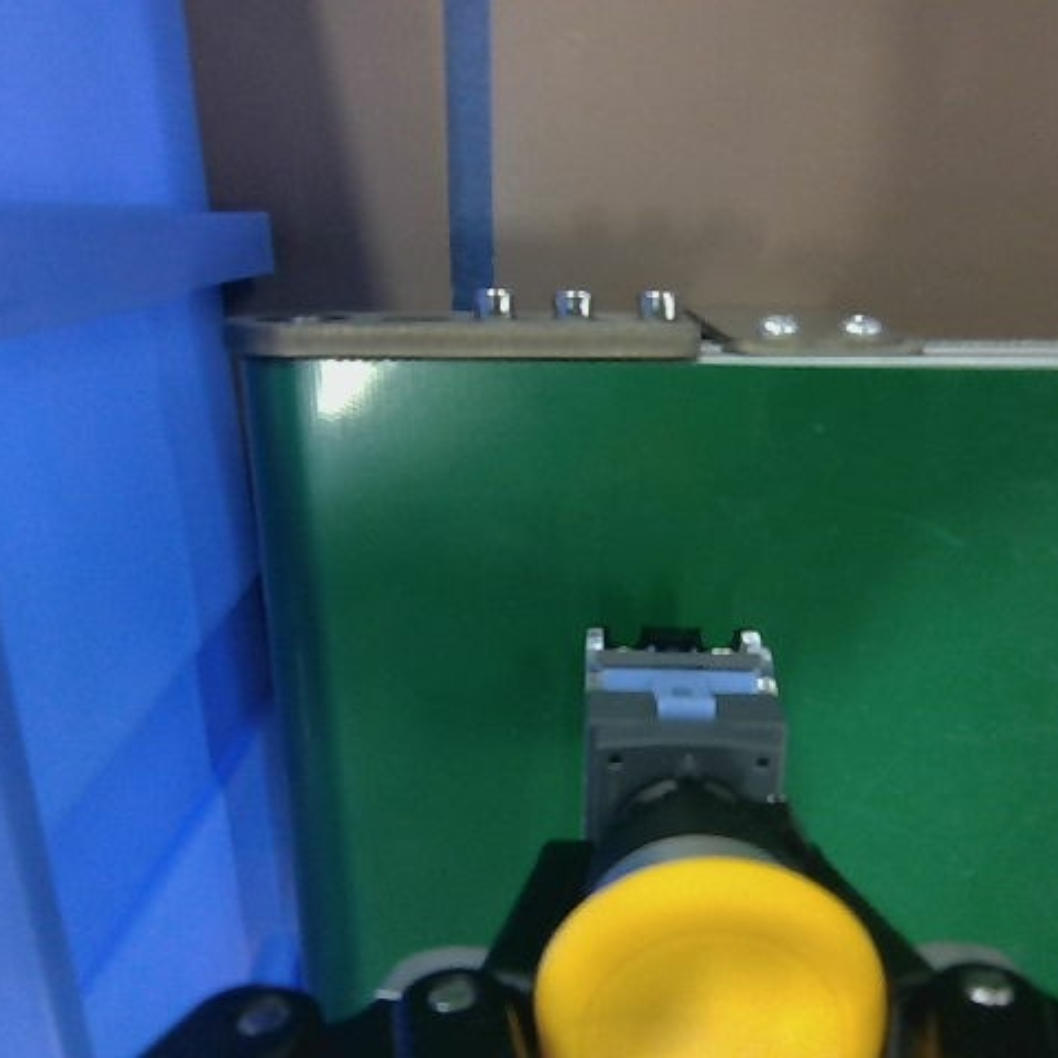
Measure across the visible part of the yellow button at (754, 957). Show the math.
Actual size ≈ 3.8 cm
Edges: (543, 957), (878, 957)
Size in pixels = 878 − 543 = 335 px
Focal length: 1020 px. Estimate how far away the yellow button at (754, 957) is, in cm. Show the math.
Distance = focal length × actual size ÷ size in pixels = 1020 × 3.8 ÷ 335 = 11.6 cm
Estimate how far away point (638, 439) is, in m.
0.179
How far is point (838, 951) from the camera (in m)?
0.114
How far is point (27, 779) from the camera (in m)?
0.123
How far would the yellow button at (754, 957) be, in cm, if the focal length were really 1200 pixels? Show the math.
Distance = focal length × actual size ÷ size in pixels = 1200 × 3.8 ÷ 335 = 13.6 cm
